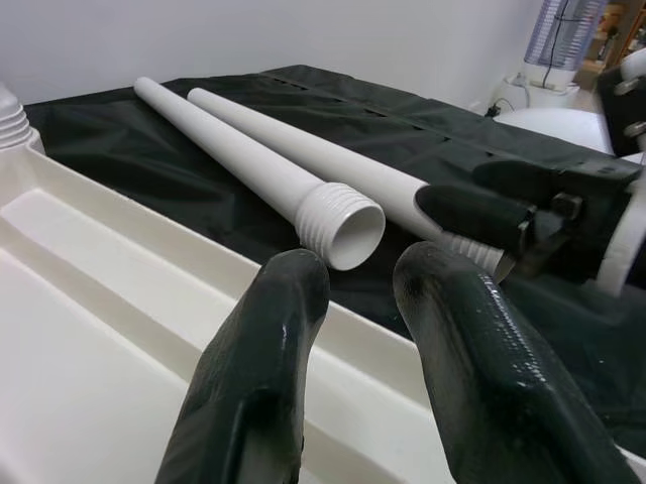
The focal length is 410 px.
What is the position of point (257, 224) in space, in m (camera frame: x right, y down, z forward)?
(-0.047, -0.011, 0.277)

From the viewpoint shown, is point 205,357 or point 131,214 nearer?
point 205,357

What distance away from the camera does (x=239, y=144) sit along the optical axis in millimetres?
329

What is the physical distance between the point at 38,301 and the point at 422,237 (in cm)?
21.7

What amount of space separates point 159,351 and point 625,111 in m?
0.23

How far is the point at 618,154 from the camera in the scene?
0.612 ft

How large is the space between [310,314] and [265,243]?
18.4 cm

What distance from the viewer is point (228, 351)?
6.1cm

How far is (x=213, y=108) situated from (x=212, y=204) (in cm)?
18.9

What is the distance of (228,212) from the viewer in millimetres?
288

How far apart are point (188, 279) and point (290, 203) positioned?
83mm

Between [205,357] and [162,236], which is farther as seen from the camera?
[162,236]

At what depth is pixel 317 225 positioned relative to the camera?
0.24 meters

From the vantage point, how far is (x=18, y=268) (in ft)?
0.73

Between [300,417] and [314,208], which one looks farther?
[314,208]

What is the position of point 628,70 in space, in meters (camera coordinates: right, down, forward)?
(0.130, -0.074, 0.175)

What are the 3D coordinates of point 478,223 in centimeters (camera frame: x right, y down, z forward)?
(8.0, -0.9, 21.5)

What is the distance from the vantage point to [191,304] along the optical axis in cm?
20.0

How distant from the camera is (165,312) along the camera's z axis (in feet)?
0.64

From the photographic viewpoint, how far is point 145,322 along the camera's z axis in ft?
0.63

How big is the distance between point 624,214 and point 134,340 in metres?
0.23
